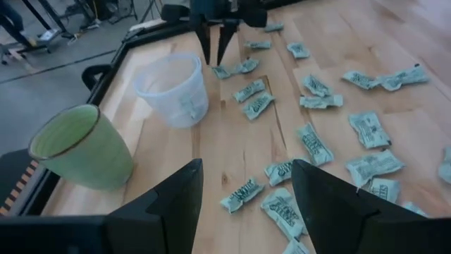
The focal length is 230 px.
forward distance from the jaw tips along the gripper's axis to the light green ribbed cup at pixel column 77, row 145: 13 cm.
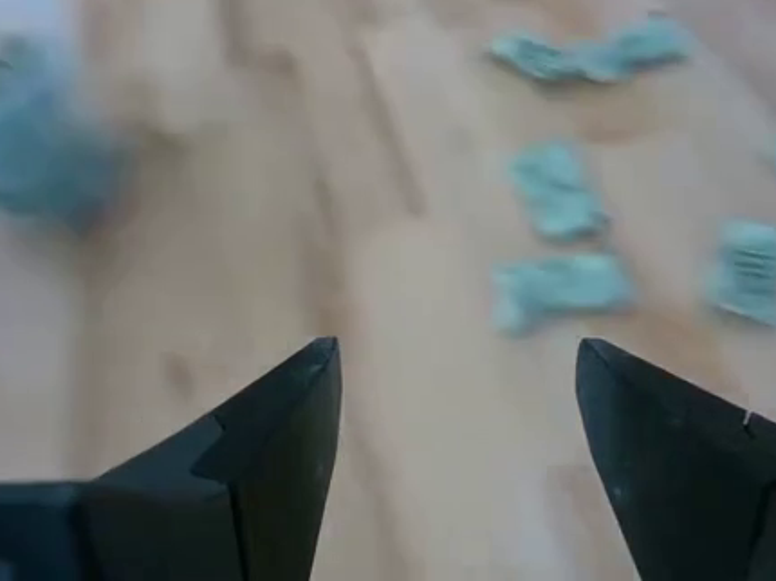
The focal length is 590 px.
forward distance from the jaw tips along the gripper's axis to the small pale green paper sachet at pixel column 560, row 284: 13 cm.
